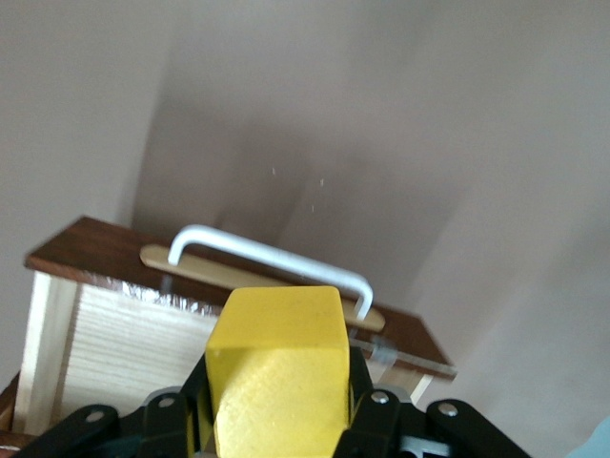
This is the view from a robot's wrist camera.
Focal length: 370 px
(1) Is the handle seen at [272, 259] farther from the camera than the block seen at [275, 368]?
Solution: Yep
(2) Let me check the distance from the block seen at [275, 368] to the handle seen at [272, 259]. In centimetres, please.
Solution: Around 16.4 centimetres
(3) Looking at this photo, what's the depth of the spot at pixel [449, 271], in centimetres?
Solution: Around 48.2 centimetres
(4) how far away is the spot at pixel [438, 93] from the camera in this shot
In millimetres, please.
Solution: Around 383 millimetres
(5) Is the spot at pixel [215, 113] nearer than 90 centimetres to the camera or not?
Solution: Yep
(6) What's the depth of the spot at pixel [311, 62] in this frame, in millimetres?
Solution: Around 362 millimetres
